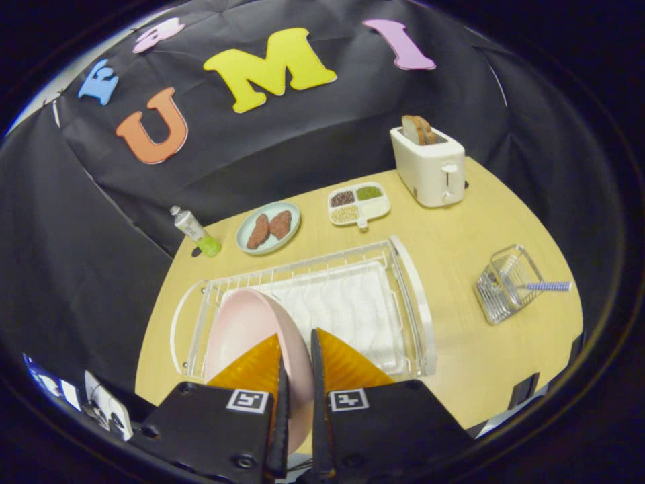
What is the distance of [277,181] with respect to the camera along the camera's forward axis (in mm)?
745

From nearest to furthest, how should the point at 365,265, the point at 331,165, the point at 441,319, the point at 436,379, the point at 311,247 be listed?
the point at 436,379
the point at 441,319
the point at 365,265
the point at 311,247
the point at 331,165

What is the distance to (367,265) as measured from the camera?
0.413 meters

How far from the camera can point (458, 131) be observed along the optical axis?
0.598m

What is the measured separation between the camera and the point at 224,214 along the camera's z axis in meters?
0.820

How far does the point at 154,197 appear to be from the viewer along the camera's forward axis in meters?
0.683

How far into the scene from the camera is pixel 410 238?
0.452m

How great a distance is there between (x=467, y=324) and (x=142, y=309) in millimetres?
1070

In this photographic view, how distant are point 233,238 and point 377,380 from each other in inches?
26.14

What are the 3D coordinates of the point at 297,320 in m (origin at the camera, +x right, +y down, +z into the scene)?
(-0.043, 0.167, 0.377)

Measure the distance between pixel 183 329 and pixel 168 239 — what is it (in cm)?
61.2

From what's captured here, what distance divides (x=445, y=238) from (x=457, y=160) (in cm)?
20.0

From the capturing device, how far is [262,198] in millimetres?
789

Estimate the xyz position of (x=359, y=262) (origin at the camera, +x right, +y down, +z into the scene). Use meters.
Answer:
(0.074, 0.046, 0.422)

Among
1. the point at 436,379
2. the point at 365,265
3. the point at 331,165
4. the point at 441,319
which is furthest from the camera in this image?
the point at 331,165

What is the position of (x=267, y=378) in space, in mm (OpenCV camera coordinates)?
(-24, 73, 80)

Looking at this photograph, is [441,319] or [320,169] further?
[320,169]

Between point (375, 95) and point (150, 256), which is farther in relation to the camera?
point (150, 256)

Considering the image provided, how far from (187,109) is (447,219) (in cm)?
86.0

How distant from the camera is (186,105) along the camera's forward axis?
1.509 ft

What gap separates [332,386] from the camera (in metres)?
0.073

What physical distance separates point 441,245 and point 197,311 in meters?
0.610

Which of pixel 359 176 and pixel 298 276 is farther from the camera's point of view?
pixel 359 176
